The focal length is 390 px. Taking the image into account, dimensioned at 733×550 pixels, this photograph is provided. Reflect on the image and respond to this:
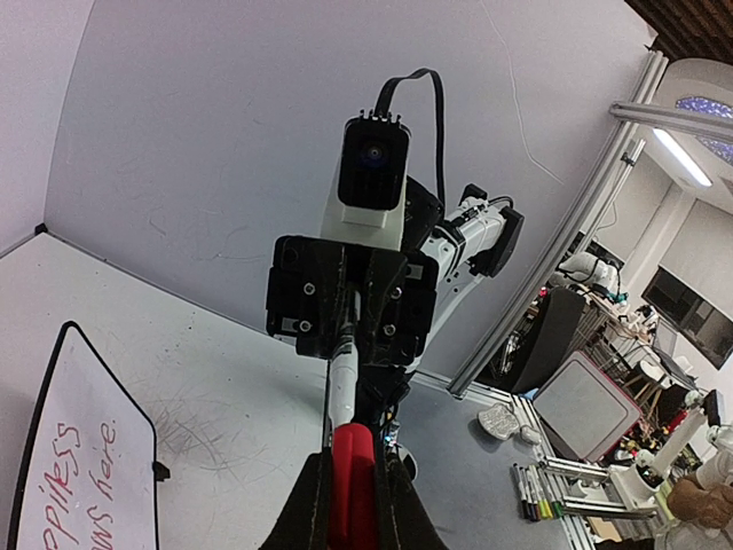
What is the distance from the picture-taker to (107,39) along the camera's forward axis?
0.564m

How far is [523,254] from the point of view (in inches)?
29.41

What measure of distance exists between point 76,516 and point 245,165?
1.993 feet

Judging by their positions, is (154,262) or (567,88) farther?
(154,262)

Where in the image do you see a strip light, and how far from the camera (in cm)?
(682, 156), 306.0 cm

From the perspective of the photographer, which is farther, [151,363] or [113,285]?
[113,285]

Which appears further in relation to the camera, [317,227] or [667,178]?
[667,178]

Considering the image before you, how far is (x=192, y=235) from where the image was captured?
73.1 centimetres

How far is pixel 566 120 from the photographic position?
0.633 meters

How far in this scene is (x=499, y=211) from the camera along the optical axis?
492 mm

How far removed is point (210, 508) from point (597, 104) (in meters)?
0.929

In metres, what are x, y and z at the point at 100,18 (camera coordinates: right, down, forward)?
(-0.505, -0.490, 0.544)

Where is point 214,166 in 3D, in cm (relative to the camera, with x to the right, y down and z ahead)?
(-26.4, -18.9, 67.9)

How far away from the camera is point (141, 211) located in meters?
0.705

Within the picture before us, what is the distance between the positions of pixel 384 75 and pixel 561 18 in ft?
1.185

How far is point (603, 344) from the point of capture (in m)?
2.548

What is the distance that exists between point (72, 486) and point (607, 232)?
14.552 ft

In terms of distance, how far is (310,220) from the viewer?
724 mm

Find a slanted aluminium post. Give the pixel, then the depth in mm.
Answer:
(569, 235), 712 mm
